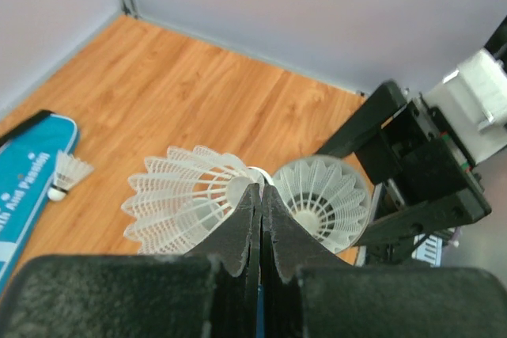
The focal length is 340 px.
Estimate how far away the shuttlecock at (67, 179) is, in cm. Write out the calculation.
Physical size: about 7.6 cm
Edge pixels: (59, 200), (76, 158)
Size in pixels = sqrt((76 - 59)^2 + (200 - 158)^2) = 45 px
Distance from the camera = focal length * physical size / size in pixels = 340 * 7.6 / 45 = 57.4 cm
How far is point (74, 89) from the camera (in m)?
0.712
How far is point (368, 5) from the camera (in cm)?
67.5
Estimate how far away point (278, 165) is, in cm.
64.5
